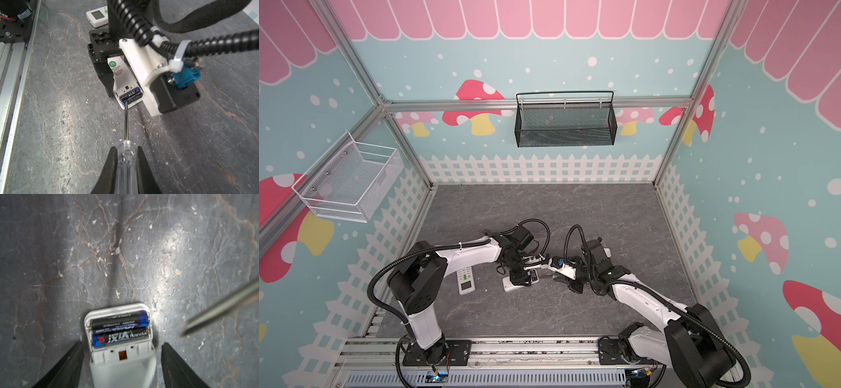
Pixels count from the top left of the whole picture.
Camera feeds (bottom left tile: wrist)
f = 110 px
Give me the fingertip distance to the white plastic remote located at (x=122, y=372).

1.5 cm.

